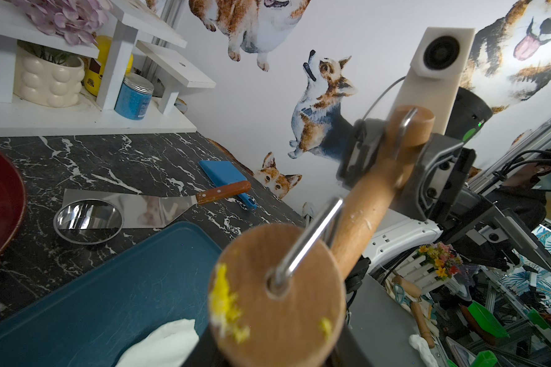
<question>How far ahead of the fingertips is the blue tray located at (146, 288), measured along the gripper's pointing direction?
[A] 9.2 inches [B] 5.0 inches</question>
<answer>B</answer>
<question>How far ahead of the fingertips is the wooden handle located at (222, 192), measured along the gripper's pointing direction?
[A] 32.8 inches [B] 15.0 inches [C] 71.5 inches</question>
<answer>B</answer>
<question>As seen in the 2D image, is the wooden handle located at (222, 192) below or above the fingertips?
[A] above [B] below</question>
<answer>A</answer>
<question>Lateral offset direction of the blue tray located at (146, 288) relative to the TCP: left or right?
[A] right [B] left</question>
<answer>B</answer>
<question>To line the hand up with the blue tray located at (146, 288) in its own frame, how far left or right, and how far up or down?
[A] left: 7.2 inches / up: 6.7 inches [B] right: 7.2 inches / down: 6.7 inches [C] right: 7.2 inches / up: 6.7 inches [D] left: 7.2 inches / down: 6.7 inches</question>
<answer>D</answer>
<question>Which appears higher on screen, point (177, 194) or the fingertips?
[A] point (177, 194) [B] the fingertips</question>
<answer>A</answer>
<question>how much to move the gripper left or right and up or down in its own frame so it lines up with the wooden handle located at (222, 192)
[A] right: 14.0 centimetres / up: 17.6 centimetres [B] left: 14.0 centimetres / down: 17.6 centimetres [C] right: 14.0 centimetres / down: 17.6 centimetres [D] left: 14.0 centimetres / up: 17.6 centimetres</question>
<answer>B</answer>
